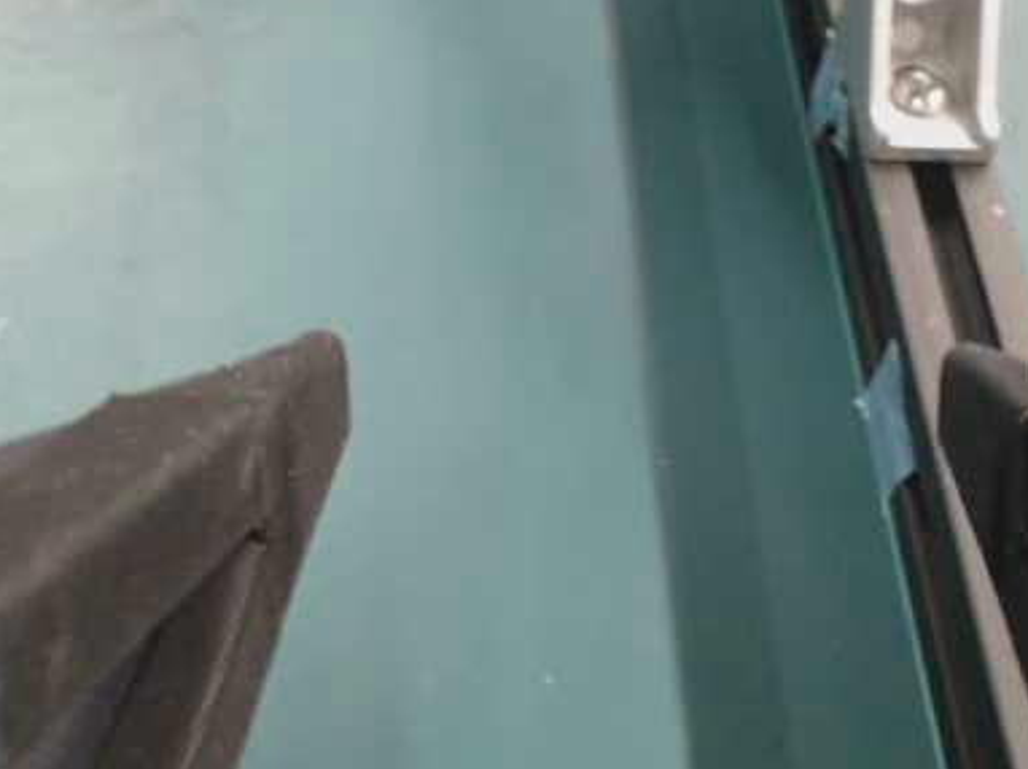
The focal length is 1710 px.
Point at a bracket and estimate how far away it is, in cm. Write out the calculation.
Location: (935, 30)
Edge pixels: (837, 22), (998, 28)
Size in the image = √((998 − 837)² + (28 − 22)²) = 161 px
Actual size ≈ 2.3 cm
Distance from the camera = focal length × actual size ÷ size in the image = 1710 × 2.3 ÷ 161 = 24.4 cm
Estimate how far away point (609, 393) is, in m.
0.257
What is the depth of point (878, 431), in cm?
23.3
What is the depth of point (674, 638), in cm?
23.0
